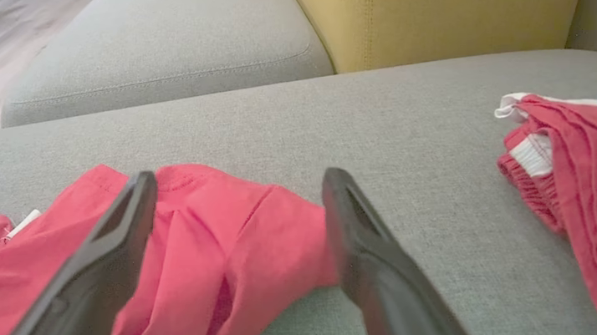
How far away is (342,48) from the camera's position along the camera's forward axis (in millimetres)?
643

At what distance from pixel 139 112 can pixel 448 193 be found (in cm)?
32.1

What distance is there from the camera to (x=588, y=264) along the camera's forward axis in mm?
203

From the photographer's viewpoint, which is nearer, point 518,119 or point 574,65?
point 518,119

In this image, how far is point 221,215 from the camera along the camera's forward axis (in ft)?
0.700

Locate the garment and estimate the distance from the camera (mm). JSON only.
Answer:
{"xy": [185, 273], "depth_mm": 186}

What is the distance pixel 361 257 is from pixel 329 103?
33.2 centimetres

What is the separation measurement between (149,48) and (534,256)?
60.2 cm

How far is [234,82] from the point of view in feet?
2.023

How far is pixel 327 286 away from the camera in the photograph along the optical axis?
0.766 ft

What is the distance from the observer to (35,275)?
0.682ft

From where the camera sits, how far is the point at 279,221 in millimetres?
212

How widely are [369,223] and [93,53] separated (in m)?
0.699

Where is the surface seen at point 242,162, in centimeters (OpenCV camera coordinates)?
(-4.4, -0.4, 32.5)

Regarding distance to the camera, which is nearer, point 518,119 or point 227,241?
point 227,241

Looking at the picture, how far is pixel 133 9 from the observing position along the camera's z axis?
0.813m

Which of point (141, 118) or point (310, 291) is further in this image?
point (141, 118)

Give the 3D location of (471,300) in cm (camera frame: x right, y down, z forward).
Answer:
(8.7, 6.8, 22.8)
